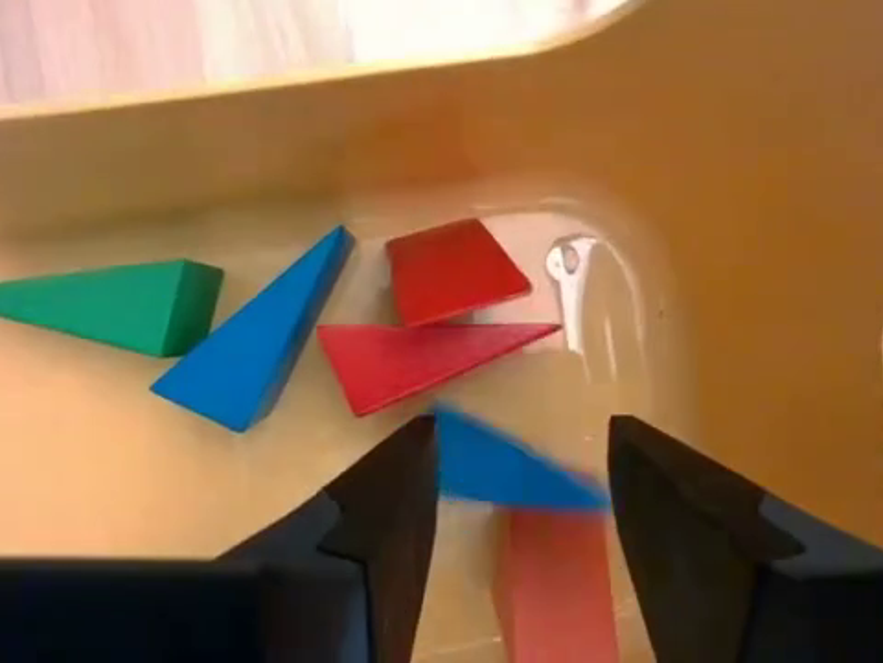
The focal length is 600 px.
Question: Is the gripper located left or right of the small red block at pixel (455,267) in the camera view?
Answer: right

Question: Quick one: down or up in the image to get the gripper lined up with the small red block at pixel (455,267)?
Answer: up

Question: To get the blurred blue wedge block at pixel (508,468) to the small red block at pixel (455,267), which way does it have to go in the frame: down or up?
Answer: up

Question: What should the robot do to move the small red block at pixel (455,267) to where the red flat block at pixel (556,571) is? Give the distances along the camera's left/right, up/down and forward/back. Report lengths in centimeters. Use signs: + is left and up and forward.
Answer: [-2.6, -7.9, 0.8]

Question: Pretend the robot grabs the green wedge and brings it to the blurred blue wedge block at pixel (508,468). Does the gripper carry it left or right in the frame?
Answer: right

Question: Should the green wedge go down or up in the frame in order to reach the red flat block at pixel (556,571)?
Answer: down

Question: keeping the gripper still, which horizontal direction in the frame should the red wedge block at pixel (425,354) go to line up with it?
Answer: right

